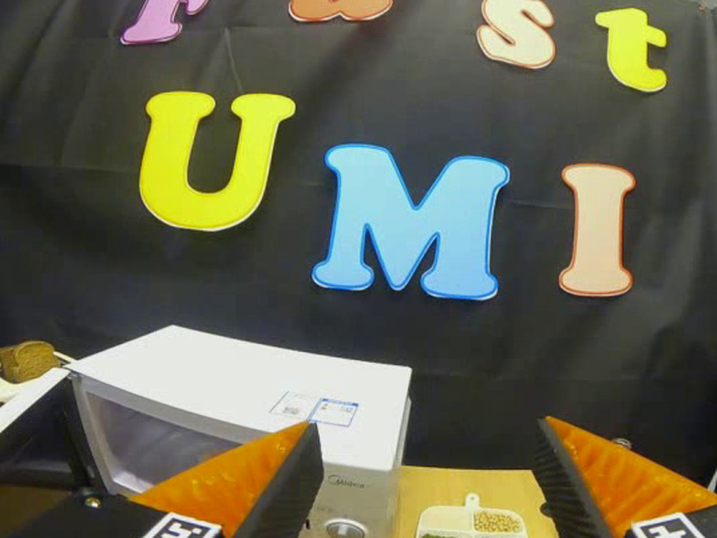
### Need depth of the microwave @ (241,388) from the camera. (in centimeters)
The distance between the camera and the microwave @ (241,388) comes out to 46.6 cm.

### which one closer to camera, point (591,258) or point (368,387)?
Looking at point (591,258) and point (368,387), the camera sits closer to point (368,387).

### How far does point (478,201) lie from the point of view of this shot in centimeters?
From the look of it, point (478,201) is 75.6 cm from the camera.

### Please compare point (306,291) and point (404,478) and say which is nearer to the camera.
Weighing point (306,291) against point (404,478) for camera distance, the nearer is point (404,478).

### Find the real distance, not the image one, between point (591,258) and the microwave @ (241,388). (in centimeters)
The Euclidean distance from point (591,258) to the microwave @ (241,388) measures 67.7 cm.

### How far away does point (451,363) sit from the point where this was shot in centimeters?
From the look of it, point (451,363) is 77.3 cm from the camera.

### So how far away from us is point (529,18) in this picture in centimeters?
Point (529,18) lies at roughly 73.8 cm from the camera.

